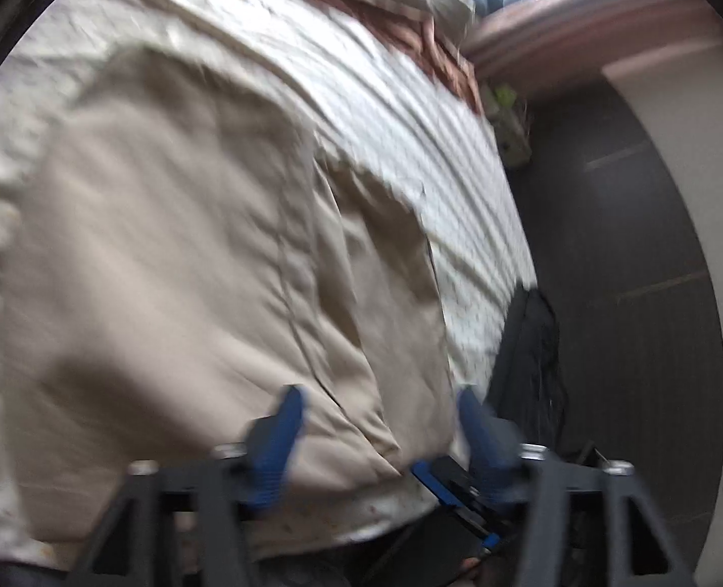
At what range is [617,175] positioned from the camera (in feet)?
3.569

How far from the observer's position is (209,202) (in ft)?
0.693

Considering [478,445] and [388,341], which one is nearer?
[478,445]

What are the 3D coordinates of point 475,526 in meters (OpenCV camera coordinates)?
(0.093, 0.194, 0.193)

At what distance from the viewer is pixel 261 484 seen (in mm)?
67

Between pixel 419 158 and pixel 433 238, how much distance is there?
0.159 meters

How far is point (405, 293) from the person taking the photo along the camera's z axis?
0.315 m

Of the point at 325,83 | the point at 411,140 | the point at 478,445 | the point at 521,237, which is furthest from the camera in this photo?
the point at 521,237

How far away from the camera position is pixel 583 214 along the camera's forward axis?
4.043 feet

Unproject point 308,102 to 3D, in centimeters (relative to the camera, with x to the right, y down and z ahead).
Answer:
(-7.1, -24.6, 34.3)

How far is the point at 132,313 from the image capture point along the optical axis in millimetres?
146

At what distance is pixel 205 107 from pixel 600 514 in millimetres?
350

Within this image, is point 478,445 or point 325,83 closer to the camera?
point 478,445

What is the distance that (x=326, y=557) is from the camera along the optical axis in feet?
0.645

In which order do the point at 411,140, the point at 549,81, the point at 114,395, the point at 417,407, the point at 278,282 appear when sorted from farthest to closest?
the point at 549,81, the point at 411,140, the point at 417,407, the point at 278,282, the point at 114,395

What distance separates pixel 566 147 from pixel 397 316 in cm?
169.0

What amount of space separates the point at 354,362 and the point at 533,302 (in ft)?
1.313

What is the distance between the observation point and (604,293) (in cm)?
112.2

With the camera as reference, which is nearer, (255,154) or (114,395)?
(114,395)

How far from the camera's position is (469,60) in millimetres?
1171

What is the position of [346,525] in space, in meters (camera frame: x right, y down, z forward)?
(-0.015, 0.195, 0.210)

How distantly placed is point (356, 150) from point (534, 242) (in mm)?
1376

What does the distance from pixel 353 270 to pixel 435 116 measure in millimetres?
481
